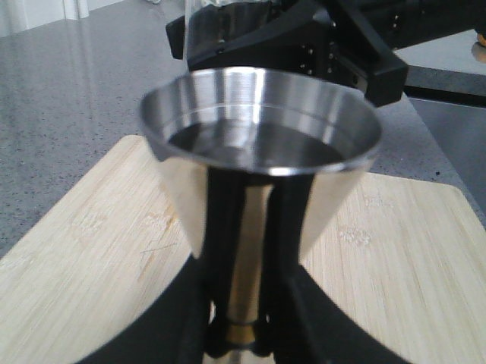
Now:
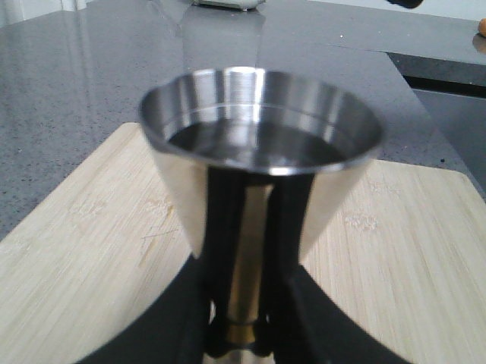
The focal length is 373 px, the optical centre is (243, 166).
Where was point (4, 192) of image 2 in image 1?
[8, 204]
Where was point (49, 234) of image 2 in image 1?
[52, 248]
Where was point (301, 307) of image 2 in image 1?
on the gripper
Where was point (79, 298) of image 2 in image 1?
[80, 312]
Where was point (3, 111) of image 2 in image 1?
[7, 123]
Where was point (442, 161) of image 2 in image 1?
[437, 173]
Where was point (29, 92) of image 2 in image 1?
[32, 103]
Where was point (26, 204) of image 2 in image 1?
[29, 217]
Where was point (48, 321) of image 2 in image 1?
[51, 335]
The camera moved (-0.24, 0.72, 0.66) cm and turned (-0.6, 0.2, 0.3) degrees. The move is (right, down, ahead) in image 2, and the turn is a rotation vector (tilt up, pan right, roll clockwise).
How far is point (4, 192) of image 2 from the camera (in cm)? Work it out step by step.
In image 1: (8, 204)
Lens distortion: small
Without the rotation = (8, 204) rotated by (0.6, -0.2, -0.3) degrees = (7, 201)
Shift in y = 201 - 192 = 9 px, too small to triangulate
Depth by eye ~ 25.1 cm
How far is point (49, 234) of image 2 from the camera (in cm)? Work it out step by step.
In image 1: (52, 248)
Lens distortion: small
Without the rotation = (52, 248) rotated by (0.6, -0.2, -0.3) degrees = (51, 245)
Shift in y = 245 - 234 = 11 px
Pixels from centre = 245 - 166 = 79 px
Depth = (focal length * move down - pixels from centre * move ahead) / shift = (373 * 0.72 - 79 * 0.66) / 11 = (268.56 - 52.14) / 11 = 216.42 / 11 = 19.7 cm
